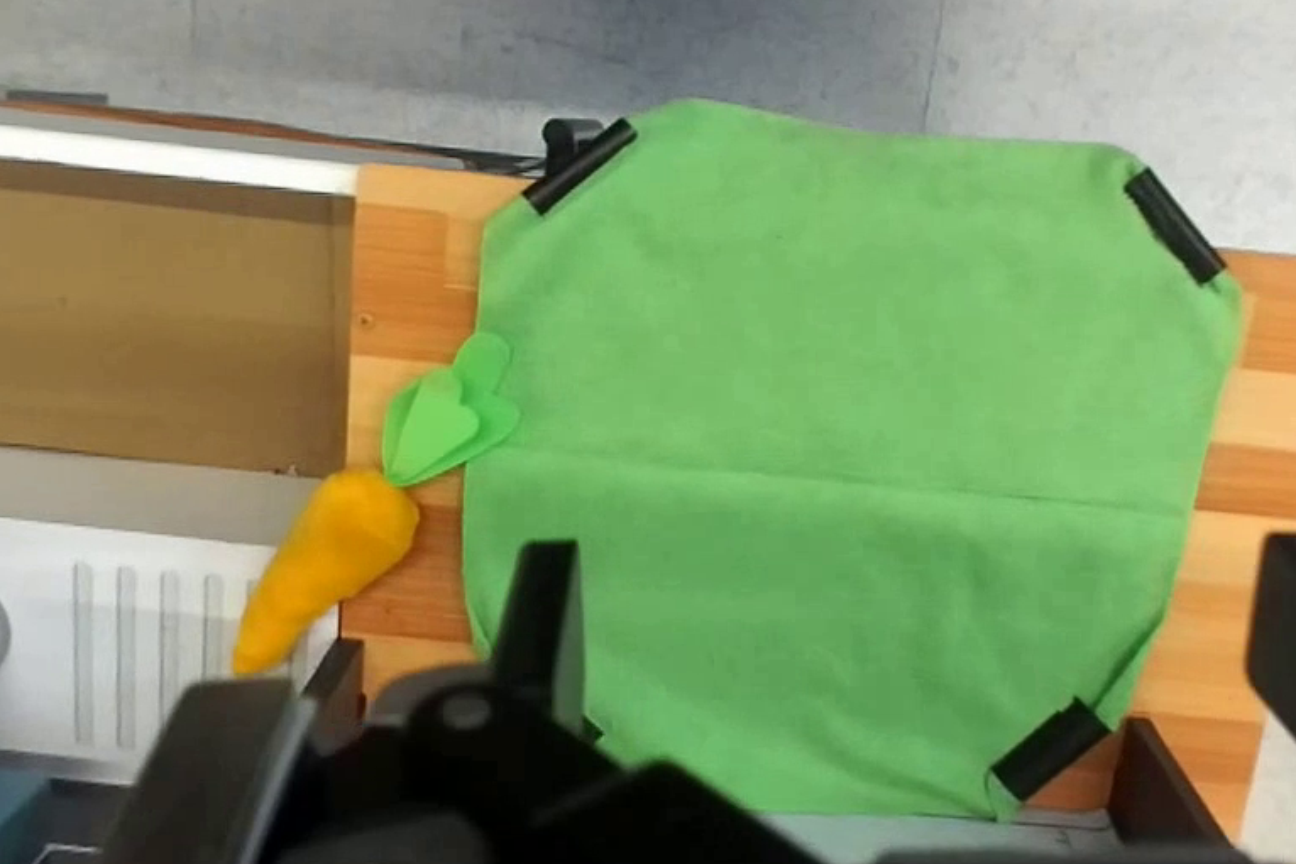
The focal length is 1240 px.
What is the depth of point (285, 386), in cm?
61.3
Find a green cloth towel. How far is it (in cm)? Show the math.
Location: (868, 339)
Edge pixels: (517, 432), (1192, 505)
Span in the image = √((1192 − 517)² + (505 − 432)²) = 679 px
Physical span ≈ 27.7 cm
Depth = focal length × physical span ÷ span in the image = 1240 × 27.7 ÷ 679 = 50.6 cm
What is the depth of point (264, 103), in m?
1.040
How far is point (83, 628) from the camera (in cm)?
54.9
